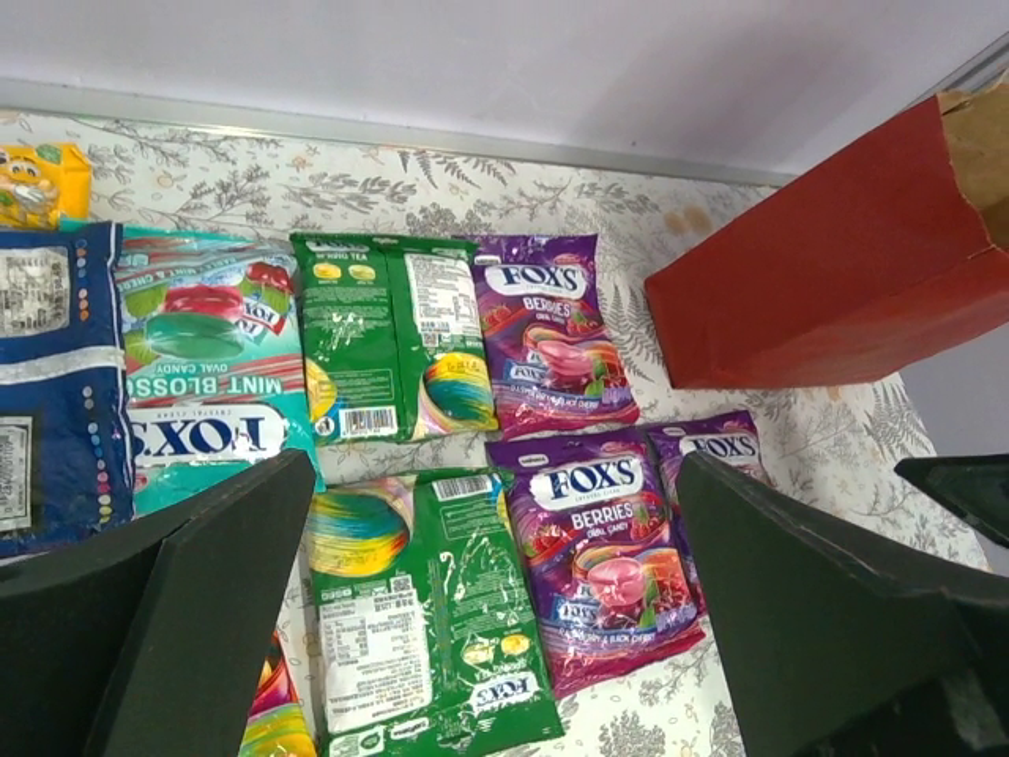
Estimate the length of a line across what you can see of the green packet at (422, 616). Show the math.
Actual size: about 12.6 cm
Opposite edges: (320, 626), (530, 607)
Apparent size = sqrt((530 - 320)^2 + (626 - 607)^2) = 211 px
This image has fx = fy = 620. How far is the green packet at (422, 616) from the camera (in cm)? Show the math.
Distance = focal length * actual size / apparent size = 620 * 12.6 / 211 = 37.0 cm
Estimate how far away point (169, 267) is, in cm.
36.2
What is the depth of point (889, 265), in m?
0.39
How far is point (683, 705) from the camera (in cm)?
44.3
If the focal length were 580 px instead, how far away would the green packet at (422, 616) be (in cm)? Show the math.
Distance = focal length * actual size / apparent size = 580 * 12.6 / 211 = 34.6 cm
